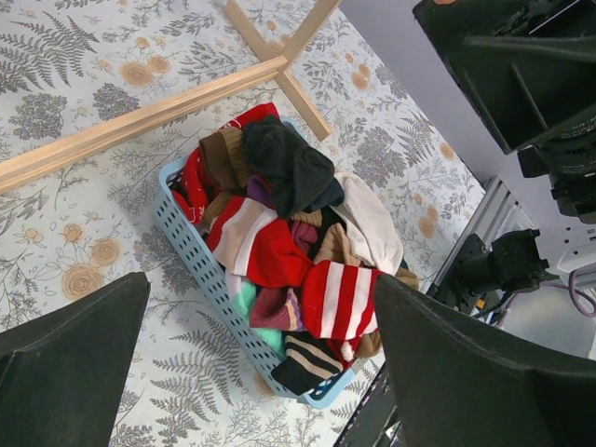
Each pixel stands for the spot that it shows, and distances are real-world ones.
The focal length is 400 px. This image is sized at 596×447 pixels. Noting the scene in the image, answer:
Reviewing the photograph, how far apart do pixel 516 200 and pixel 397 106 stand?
357 millimetres

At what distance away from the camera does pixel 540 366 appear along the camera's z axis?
67mm

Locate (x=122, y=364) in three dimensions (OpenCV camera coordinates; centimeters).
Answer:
(-5.5, 4.4, 12.0)

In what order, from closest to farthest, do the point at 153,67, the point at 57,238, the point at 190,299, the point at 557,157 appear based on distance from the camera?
the point at 557,157
the point at 57,238
the point at 190,299
the point at 153,67

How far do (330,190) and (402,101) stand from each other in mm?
485

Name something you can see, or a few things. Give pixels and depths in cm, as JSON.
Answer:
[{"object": "basket", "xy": [195, 253], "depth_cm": 42.3}, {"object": "socks", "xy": [288, 242], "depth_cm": 38.8}]

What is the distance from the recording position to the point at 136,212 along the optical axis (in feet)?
1.48

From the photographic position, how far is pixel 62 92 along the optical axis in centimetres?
45.5

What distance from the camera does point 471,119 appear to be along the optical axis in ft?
2.83

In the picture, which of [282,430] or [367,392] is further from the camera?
[367,392]

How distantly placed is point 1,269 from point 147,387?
184 mm

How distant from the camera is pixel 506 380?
0.07 meters

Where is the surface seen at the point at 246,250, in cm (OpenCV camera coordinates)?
(-4.9, 2.6, 37.4)

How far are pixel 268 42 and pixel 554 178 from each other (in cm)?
50.0

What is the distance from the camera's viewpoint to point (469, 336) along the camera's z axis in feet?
0.29

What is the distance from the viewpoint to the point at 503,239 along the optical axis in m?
0.64

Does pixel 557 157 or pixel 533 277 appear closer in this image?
pixel 557 157

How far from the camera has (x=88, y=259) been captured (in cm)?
40.5
